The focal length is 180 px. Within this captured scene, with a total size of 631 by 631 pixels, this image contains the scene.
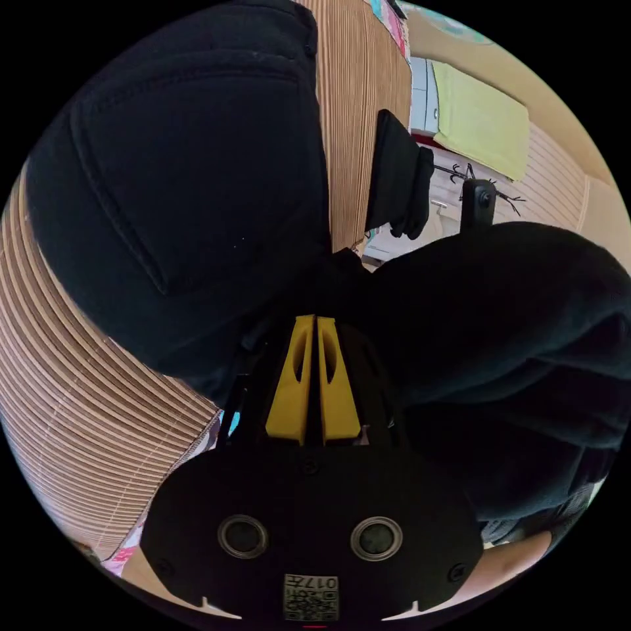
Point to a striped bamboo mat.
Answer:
(79, 395)

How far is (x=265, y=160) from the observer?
0.13 metres

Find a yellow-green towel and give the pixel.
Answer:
(478, 118)

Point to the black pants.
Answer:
(171,171)
